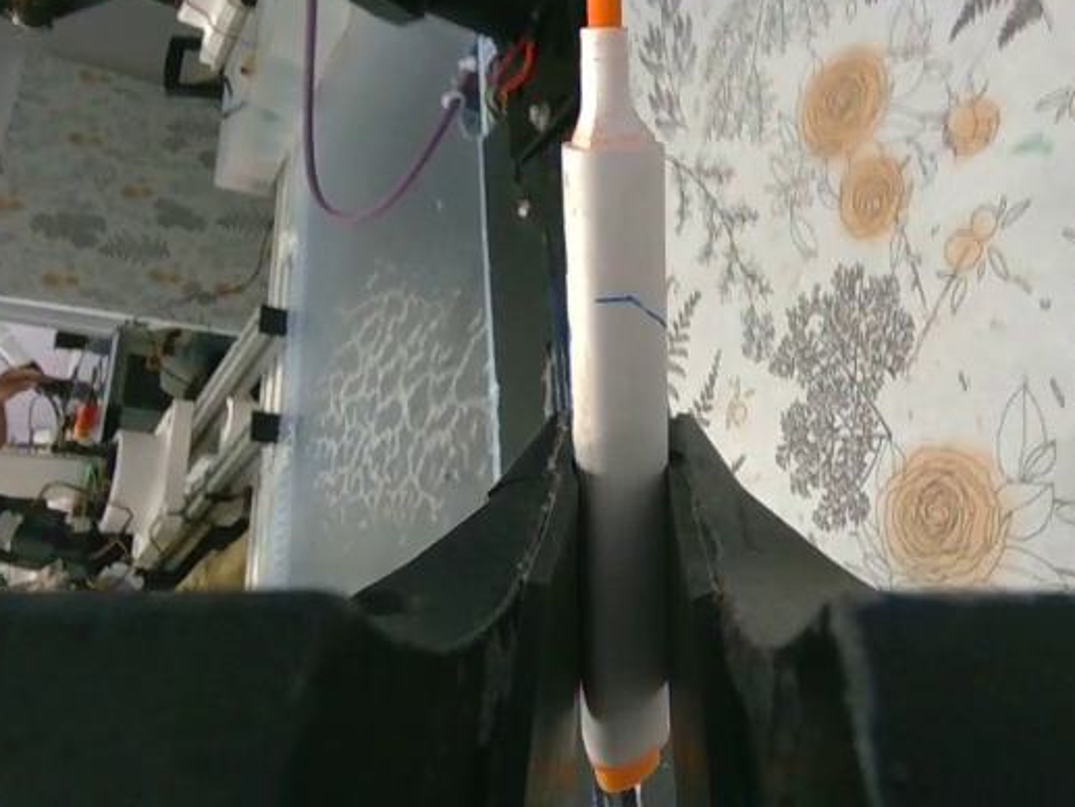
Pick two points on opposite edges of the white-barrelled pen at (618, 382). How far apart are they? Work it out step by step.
Physical span ≈ 1.2 cm
Edges: (569, 384), (665, 382)
Span in pixels = √((665 - 569)² + (384 - 382)²) = 96 px
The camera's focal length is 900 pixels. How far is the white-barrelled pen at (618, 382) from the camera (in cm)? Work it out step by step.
Depth = focal length × physical span / span in pixels = 900 × 1.2 / 96 = 11.2 cm
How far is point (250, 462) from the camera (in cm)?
82.5
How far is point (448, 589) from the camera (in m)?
0.076
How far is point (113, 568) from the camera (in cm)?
98.0
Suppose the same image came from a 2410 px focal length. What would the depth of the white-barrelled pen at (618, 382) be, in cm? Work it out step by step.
Depth = focal length × physical span / span in pixels = 2410 × 1.2 / 96 = 30.1 cm
